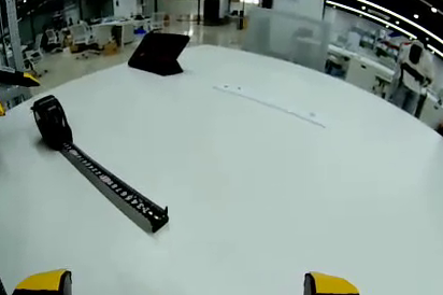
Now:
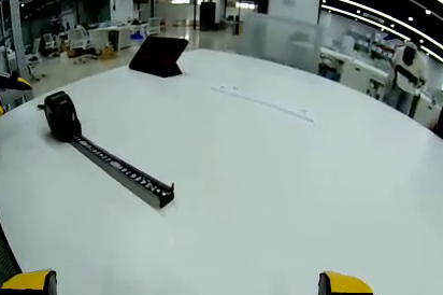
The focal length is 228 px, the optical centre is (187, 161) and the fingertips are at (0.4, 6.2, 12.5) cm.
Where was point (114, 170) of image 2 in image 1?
[104, 186]
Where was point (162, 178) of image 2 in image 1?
[156, 195]
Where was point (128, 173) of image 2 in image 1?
[118, 191]
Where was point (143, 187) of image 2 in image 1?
[134, 209]
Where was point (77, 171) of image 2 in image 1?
[68, 184]
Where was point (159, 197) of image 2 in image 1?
[151, 221]
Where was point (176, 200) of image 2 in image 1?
[170, 223]
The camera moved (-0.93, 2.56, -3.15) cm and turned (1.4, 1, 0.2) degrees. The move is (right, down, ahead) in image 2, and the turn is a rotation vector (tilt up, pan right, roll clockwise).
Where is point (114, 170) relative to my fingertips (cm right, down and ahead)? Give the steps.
Match in image 1: (104, 186)
Lens distortion: small
Corrected for the turn = (104, 186) rotated by (-1.4, -1, -0.2) degrees = (99, 192)
Disparity in y = 192 - 170 = 22 px
Pixels from centre = 192 - 161 = 31 px
Depth = (focal length * move down - pixels from centre * move ahead) / disparity = (228 * 2.56 - 31 * (-3.15)) / 22 = (583.68 - (-97.65)) / 22 = 681.33 / 22 = 31.0 cm
Right of the camera ≈ -10.3 cm
Down from the camera ≈ 1.2 cm
Offset = (right, down, depth) - fingertips = (-10.3, 1.2, 31.0) - (0.4, 6.2, 12.5) = (-10.7, -5.0, 18.5) cm
Between the fingers? no
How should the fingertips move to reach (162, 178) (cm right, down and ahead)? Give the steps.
Match in image 1: (156, 195)
Lens distortion: small
Corrected for the turn = (156, 195) rotated by (-1.4, -1, -0.2) degrees = (152, 201)
Disparity in y = 201 - 178 = 23 px
Pixels from centre = 201 - 161 = 40 px
Depth = (focal length * move down - pixels from centre * move ahead) / disparity = (228 * 2.56 - 40 * (-3.15)) / 23 = (583.68 - (-126)) / 23 = 709.68 / 23 = 30.9 cm
Right of the camera = (x - centre x) * depth / focal length = (162 - 187) * 30.9 / 228 = -3.4 cm
Down from the camera = (y - centre y) * depth / focal length = (178 - 161) * 30.9 / 228 = 2.3 cm
Offset = (right, down, depth) - fingertips = (-3.4, 2.3, 30.9) - (0.4, 6.2, 12.5) = (-3.8, -3.9, 18.4) cm
Between the fingers? no
